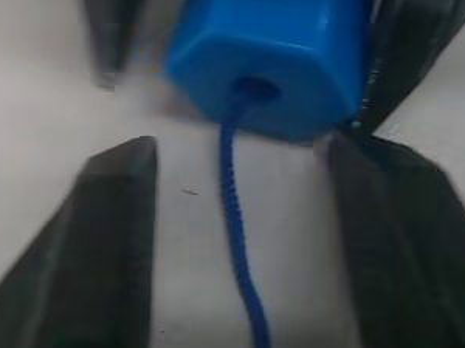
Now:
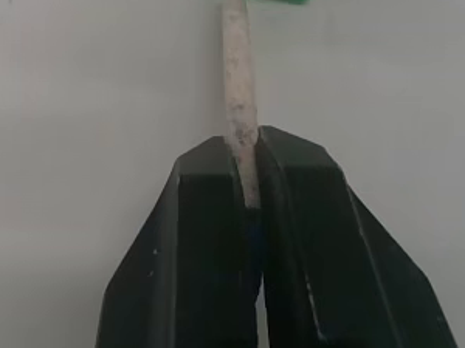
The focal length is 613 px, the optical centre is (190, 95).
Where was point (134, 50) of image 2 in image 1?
[52, 171]
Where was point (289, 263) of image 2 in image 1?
on the gripper
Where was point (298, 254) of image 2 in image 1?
on the gripper
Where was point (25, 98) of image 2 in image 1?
out of view
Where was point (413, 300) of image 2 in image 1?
on the gripper
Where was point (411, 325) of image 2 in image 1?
on the gripper
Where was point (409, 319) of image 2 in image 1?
on the gripper
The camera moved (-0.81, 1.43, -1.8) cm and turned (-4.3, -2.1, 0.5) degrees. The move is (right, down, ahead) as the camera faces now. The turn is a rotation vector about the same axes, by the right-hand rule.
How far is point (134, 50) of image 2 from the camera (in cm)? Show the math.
Match in image 1: (52, 171)
Lens distortion: small
With the camera's turn undone = (52, 171) rotated by (4.3, 2.1, -0.5) degrees = (77, 125)
Parallax in y = 125 - 50 = 75 px
Pixels from centre = 125 - 95 = 30 px
Depth = (focal length × move down - pixels from centre × move ahead) / parallax = (613 × 1.43 - 30 × (-1.8)) / 75 = (876.59 - (-54)) / 75 = 930.59 / 75 = 12.4 cm
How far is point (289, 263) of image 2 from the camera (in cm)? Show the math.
Match in image 1: it moves with the camera, so can't triangulate
Estimated depth ≈ 6.6 cm
